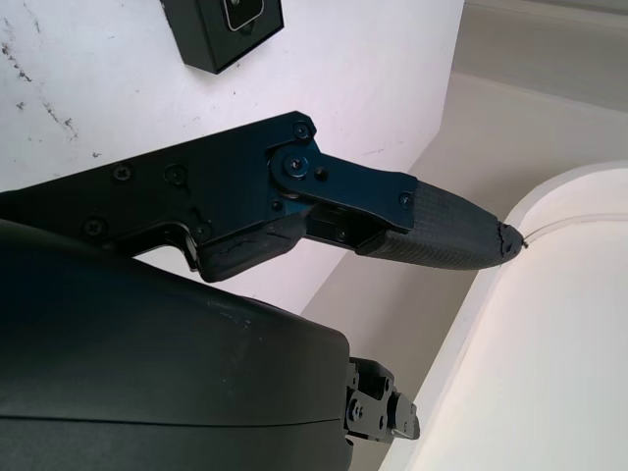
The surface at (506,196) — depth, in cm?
Approximately 120.4 cm.

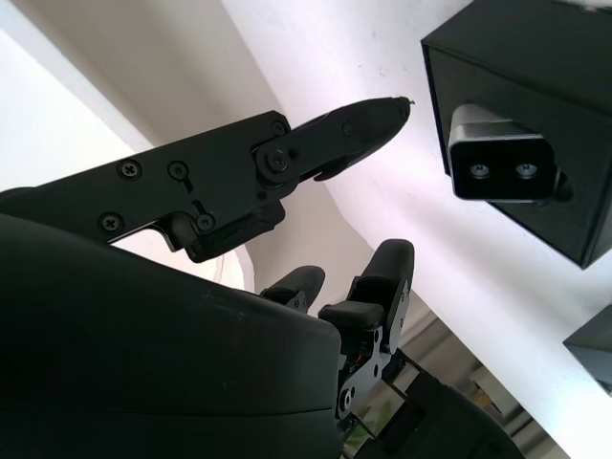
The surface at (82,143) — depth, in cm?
Approximately 81.7 cm.

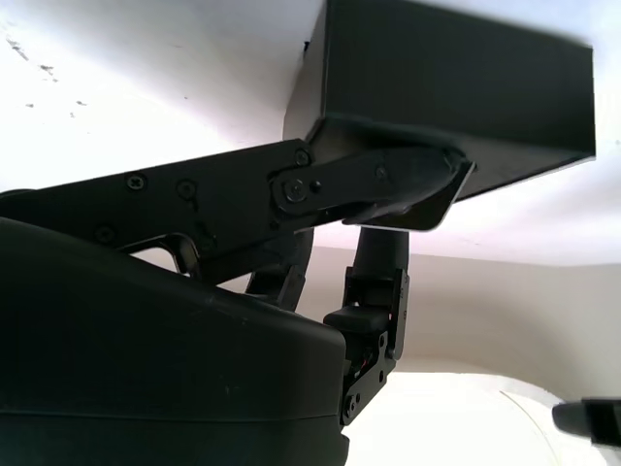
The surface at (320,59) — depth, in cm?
Approximately 10.1 cm.

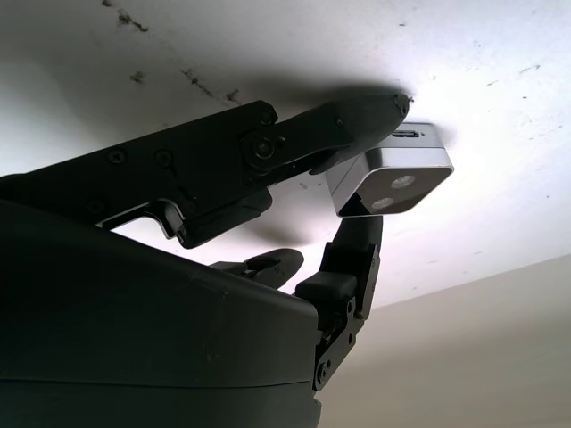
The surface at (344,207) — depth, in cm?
Approximately 15.3 cm.

